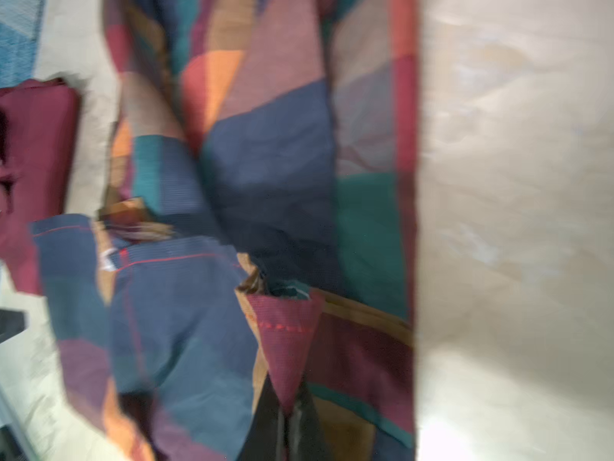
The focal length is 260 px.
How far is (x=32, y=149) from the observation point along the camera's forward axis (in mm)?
294

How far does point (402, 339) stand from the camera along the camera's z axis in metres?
0.14

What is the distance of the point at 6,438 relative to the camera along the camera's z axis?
0.34m

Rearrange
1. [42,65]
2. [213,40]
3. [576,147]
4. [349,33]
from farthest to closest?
[42,65] → [213,40] → [349,33] → [576,147]

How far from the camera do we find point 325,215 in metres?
0.14

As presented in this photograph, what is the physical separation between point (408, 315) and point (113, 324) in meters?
0.18

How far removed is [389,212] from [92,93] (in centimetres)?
38.2

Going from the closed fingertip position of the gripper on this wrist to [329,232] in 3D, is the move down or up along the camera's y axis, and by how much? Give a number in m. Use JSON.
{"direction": "up", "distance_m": 0.049}

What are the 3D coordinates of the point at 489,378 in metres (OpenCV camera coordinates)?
(0.080, 0.061, 0.123)

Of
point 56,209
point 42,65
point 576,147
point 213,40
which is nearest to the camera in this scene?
point 576,147

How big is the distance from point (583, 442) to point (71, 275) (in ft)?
0.97

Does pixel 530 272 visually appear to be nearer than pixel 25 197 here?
Yes

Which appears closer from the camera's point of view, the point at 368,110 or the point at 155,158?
the point at 368,110

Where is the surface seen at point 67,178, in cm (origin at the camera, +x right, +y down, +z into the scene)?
(-31.6, -6.4, 31.3)

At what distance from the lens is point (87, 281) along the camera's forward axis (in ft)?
0.58

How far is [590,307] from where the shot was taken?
0.11 meters

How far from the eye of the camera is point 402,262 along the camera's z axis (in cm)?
13.7

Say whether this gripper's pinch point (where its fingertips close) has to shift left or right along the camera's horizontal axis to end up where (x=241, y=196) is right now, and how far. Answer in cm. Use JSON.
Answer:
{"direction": "left", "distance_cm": 3.2}

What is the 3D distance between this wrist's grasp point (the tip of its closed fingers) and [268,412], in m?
0.03

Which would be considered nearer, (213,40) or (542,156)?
(542,156)

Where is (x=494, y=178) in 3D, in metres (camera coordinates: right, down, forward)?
(0.085, -0.022, 0.127)

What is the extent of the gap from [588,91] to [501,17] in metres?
0.05

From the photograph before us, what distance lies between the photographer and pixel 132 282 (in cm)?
14.7

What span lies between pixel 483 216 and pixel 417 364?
73 mm

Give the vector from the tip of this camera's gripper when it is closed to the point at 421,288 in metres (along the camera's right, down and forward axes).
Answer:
(0.066, -0.022, 0.042)

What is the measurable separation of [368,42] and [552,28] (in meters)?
0.08

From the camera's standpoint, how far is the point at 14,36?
1.386 feet
